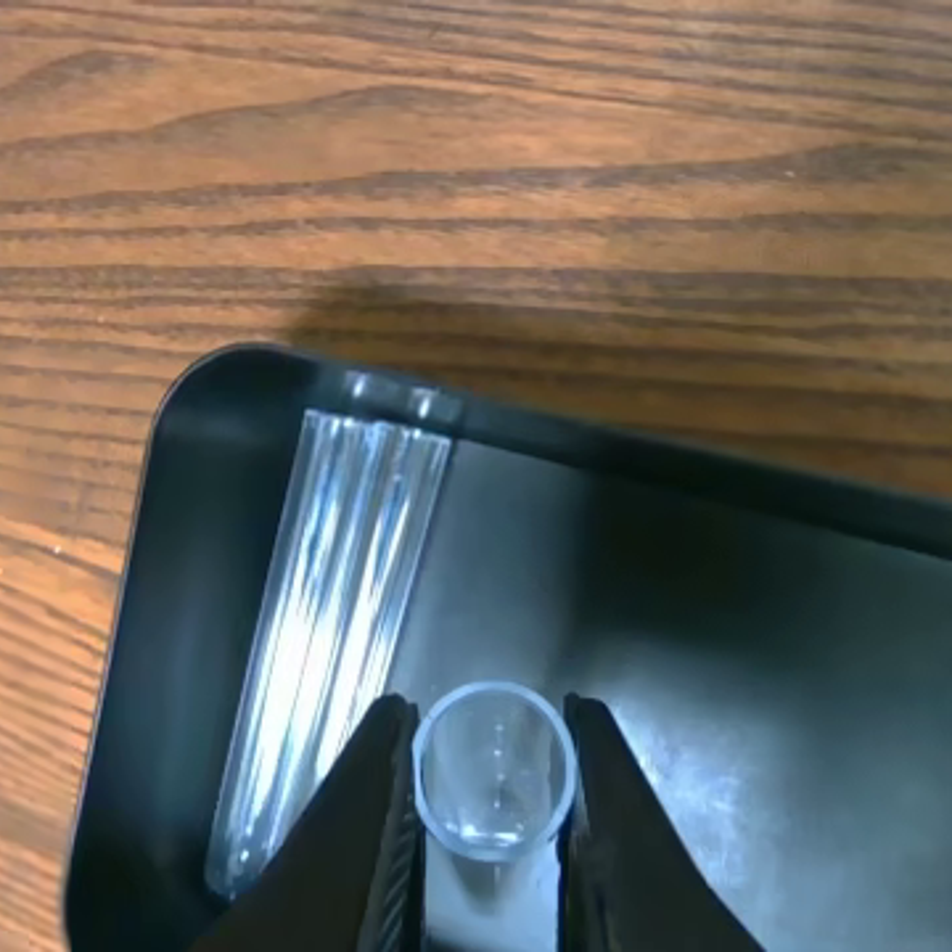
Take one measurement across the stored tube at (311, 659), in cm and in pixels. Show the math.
Physical span: about 3.1 cm
Opposite edges: (255, 645), (386, 678)
Apparent span = sqrt((386 - 255)^2 + (678 - 645)^2) = 135 px
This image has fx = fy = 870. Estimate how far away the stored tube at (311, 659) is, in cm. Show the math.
Distance from the camera = focal length * physical span / apparent span = 870 * 3.1 / 135 = 20.0 cm
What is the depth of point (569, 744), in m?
0.087
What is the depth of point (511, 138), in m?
0.190
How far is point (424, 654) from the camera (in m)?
0.193
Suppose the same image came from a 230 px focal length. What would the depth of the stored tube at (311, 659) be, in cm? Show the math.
Distance from the camera = focal length * physical span / apparent span = 230 * 3.1 / 135 = 5.3 cm
